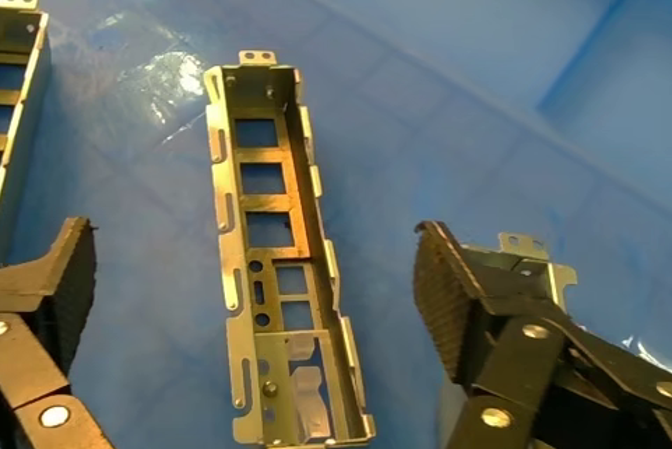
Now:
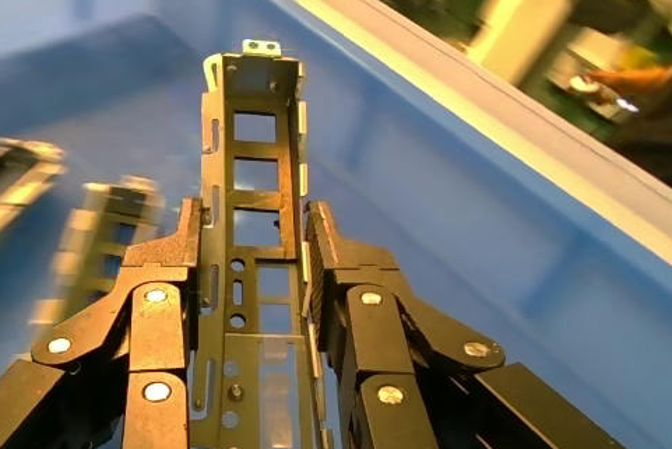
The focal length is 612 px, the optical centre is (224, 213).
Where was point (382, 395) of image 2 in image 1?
on the gripper
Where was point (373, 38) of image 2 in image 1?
out of view
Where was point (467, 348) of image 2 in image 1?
on the gripper
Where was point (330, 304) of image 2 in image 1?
on the gripper
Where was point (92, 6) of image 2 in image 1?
out of view
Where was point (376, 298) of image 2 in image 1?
on the gripper
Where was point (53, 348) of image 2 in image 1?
on the gripper
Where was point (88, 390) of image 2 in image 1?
on the gripper
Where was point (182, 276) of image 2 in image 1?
on the gripper
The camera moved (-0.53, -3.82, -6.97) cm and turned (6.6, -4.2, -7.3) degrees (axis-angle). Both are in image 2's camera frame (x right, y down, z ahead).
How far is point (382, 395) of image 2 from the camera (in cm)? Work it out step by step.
In image 1: it moves with the camera, so can't triangulate
Estimated depth ≈ 8.8 cm
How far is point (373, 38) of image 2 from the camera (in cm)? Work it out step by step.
In image 1: out of view, so can't triangulate
Estimated depth ≈ 43.2 cm
